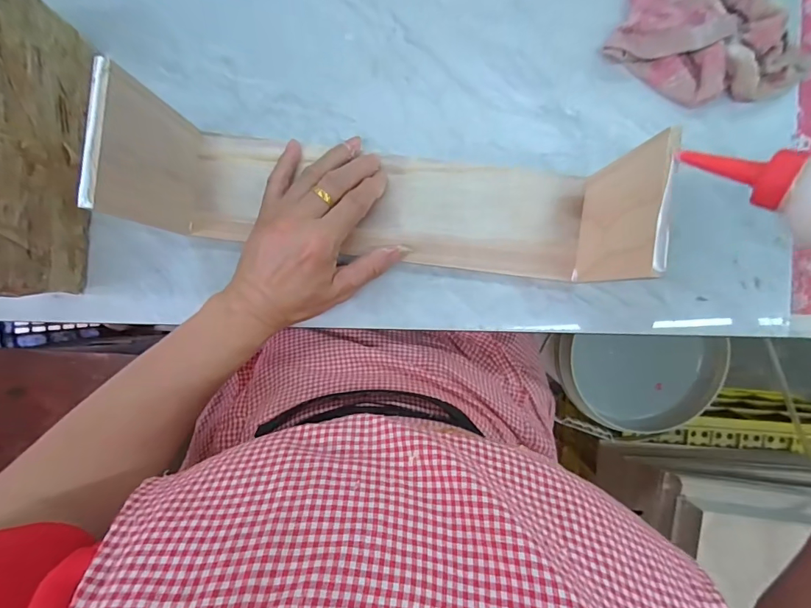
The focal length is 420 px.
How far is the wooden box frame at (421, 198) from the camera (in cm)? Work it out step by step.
Edges: (84, 137), (668, 213)
Real size ≈ 42.2 cm
Size in pixels = √((668 - 84)² + (213 - 137)²) = 589 px
Distance = focal length × real size / size in pixels = 420 × 42.2 / 589 = 30.1 cm
